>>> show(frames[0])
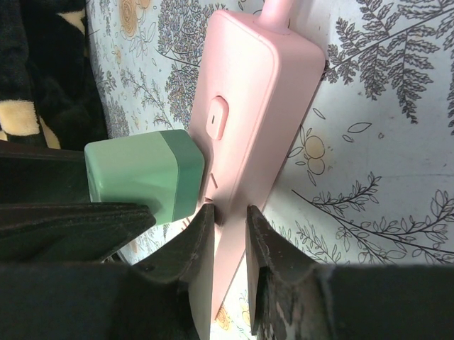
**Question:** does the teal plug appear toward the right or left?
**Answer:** left

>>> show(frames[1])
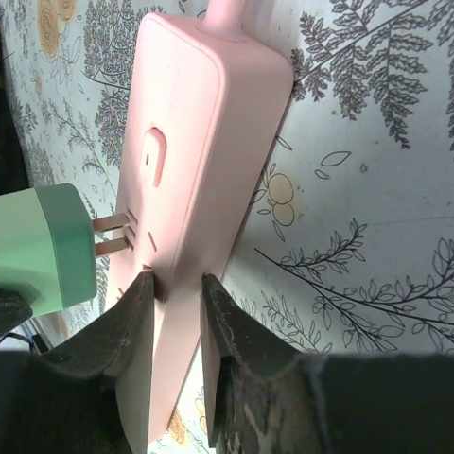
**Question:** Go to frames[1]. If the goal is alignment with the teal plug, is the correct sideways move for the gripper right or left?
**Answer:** left

